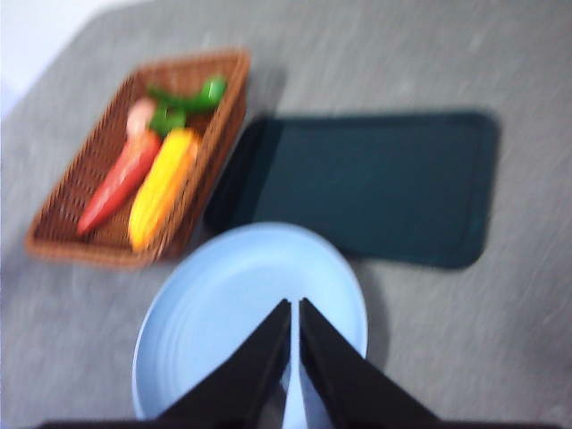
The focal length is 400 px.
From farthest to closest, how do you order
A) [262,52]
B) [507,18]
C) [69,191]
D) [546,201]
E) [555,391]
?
[262,52] → [69,191] → [507,18] → [546,201] → [555,391]

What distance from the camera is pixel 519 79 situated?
373 millimetres

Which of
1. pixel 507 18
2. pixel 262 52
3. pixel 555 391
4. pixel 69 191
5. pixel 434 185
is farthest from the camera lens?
pixel 262 52

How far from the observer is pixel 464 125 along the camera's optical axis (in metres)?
0.363

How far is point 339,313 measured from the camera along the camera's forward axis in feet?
1.036

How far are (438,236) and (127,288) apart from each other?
0.309 metres

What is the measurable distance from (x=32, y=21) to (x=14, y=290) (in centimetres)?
60.3

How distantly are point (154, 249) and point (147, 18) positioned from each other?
60.9cm

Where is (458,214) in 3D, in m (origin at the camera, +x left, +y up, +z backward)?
(-0.131, -0.001, -0.322)

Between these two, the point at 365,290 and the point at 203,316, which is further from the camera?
the point at 203,316

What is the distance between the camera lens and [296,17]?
575mm

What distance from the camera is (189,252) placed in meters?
0.413

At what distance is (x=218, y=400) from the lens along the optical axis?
70 mm

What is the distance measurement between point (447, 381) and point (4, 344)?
45.3 centimetres

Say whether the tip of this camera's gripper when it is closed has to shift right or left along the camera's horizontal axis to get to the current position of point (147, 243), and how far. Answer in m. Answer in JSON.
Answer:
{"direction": "left", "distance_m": 0.128}

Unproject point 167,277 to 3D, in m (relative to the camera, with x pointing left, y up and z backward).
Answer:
(0.127, -0.065, -0.407)

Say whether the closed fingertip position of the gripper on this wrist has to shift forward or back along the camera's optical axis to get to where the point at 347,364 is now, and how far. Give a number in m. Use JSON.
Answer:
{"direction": "back", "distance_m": 0.042}

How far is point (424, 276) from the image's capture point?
30.9 cm

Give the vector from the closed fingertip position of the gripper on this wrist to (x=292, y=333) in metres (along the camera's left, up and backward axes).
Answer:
(0.001, -0.050, -0.143)

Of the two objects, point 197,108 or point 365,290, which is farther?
point 197,108

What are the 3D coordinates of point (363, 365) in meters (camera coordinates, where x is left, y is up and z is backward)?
(-0.014, -0.031, -0.081)

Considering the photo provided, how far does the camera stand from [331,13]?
1.791ft

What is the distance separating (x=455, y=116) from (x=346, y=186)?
11.7 centimetres

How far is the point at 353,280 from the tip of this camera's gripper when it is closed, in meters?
0.188

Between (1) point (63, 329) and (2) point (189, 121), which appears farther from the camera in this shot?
(2) point (189, 121)

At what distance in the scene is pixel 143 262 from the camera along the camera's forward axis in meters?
0.350

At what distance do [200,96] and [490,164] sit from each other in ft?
0.997
